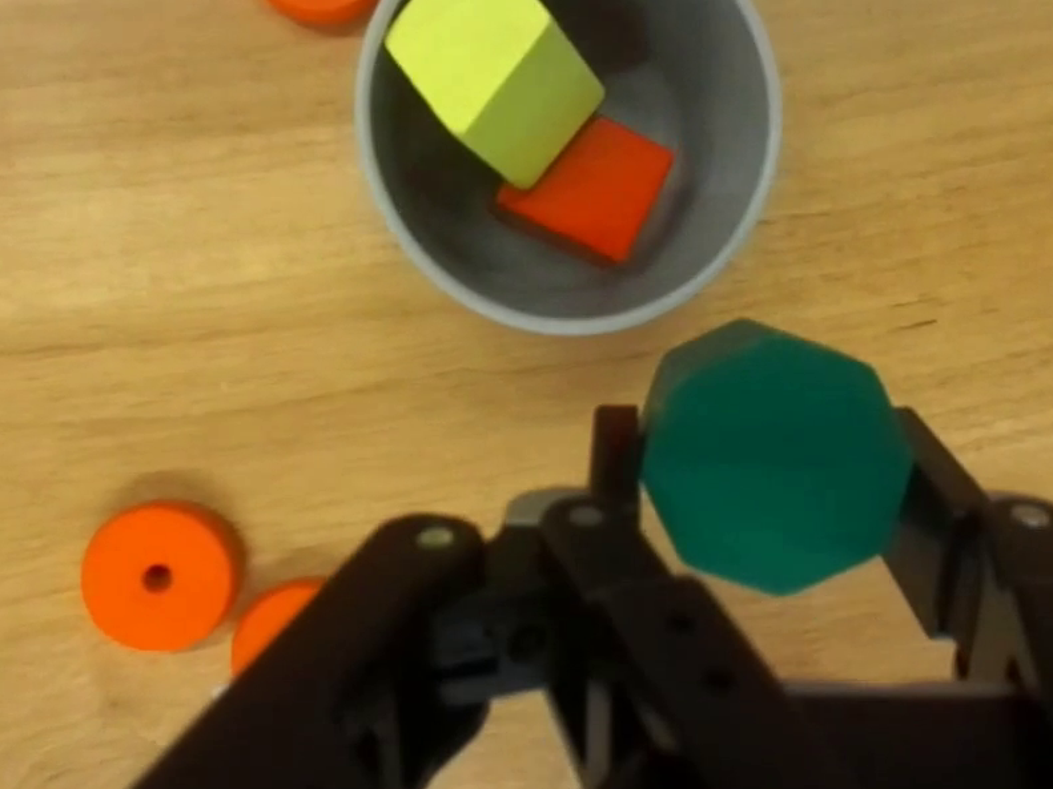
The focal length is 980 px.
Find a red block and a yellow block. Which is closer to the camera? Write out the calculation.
Red block: at (590, 200), depth ≈ 22.1 cm
Yellow block: at (501, 76), depth ≈ 18.3 cm
Comparison: 18.3 < 22.1
Closer to the camera: yellow block
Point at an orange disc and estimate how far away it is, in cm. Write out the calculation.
Location: (159, 575)
Endpoints: (81, 577), (238, 577)
Size in the image = 238 − 81 = 157 px
True size ≈ 3.7 cm
Depth = focal length × true size / size in the image = 980 × 3.7 / 157 = 23.1 cm
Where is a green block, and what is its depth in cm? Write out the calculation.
Location: (779, 459)
Endpoints: (643, 418), (901, 503)
Size in the image = √((901 − 643)² + (503 − 418)²) = 272 px
True size ≈ 4.2 cm
Depth = focal length × true size / size in the image = 980 × 4.2 / 272 = 15.1 cm
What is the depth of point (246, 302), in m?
0.245
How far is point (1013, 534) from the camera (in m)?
0.122
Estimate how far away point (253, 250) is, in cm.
24.5
